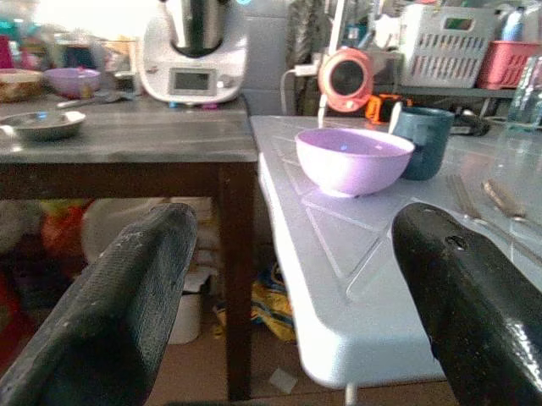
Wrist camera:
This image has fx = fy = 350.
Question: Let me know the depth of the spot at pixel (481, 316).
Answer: 61 millimetres or so.

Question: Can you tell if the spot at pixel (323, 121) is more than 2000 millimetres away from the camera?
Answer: No.

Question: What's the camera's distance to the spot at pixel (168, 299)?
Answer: Close to 79 millimetres.

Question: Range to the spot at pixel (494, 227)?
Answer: About 356 millimetres from the camera.

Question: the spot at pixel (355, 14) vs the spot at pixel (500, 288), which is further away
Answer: That would be the spot at pixel (355, 14).

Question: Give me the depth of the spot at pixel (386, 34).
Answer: Estimated at 963 millimetres.

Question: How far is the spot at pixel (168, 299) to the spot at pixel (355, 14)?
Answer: It's about 1181 millimetres.

